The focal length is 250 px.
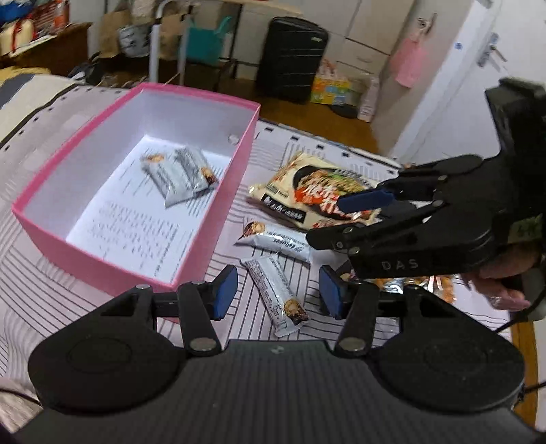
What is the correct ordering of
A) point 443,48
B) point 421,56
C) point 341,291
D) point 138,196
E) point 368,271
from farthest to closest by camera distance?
point 421,56 → point 443,48 → point 138,196 → point 368,271 → point 341,291

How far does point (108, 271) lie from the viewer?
164mm

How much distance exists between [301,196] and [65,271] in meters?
0.324

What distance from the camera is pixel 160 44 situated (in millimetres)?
1123

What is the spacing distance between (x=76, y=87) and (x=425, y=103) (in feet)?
4.708

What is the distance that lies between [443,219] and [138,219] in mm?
326

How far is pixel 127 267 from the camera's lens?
0.253 metres

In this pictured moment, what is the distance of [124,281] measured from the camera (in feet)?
0.559

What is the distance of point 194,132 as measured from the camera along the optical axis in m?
0.390

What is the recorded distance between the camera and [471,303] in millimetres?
331

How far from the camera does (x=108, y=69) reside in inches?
48.94

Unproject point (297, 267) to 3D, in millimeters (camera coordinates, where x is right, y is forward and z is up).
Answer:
(27, 315, -70)

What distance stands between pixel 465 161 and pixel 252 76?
1705 mm

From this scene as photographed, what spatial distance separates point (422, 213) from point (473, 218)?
0.035 meters

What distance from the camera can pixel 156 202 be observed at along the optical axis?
323mm

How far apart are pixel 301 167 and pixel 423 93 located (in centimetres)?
110.2

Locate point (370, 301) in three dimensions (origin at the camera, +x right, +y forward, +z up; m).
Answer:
(0.034, 0.083, -0.032)

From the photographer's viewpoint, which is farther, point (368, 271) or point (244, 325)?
point (244, 325)

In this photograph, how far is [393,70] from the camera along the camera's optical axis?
1244 mm

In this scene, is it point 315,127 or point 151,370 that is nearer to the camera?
point 151,370

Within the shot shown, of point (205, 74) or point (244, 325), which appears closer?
point (244, 325)

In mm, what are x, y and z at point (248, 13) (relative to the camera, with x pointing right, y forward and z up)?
(-167, 1211, 1214)

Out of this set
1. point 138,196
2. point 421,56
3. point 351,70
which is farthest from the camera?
point 351,70
